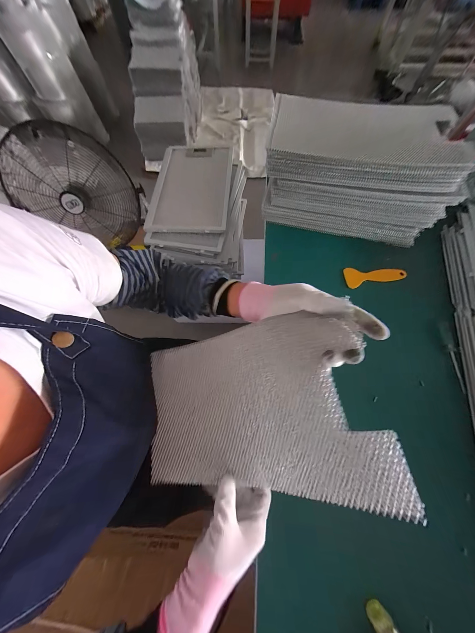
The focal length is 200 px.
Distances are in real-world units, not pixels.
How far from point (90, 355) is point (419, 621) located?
21.10 inches

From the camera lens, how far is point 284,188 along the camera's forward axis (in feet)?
1.37

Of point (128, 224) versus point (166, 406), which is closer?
point (166, 406)

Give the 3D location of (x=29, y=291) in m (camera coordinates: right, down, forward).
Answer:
(-0.176, -0.021, 0.172)

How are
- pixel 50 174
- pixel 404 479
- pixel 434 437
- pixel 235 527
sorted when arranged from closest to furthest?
pixel 404 479, pixel 235 527, pixel 434 437, pixel 50 174

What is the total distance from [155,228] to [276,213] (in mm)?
321

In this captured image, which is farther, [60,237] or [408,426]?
[408,426]

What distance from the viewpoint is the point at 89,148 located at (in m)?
0.80

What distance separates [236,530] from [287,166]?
54.2 cm

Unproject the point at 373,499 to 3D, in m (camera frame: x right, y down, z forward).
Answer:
(0.117, 0.157, 0.174)

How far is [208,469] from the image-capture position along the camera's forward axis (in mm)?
283

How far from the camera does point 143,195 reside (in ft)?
3.03

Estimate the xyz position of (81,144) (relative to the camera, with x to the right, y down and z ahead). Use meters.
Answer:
(-0.607, -0.670, 0.788)

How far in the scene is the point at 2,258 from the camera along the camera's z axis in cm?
16.0

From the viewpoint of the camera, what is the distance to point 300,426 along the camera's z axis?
226 millimetres

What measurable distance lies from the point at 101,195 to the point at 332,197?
0.93m

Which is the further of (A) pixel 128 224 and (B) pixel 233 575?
(A) pixel 128 224

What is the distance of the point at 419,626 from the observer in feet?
0.87

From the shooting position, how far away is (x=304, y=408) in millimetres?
225

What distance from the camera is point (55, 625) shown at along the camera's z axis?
41.4cm

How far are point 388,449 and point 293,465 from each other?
0.328 feet

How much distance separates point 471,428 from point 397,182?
1.461ft

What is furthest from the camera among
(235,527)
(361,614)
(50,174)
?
(50,174)
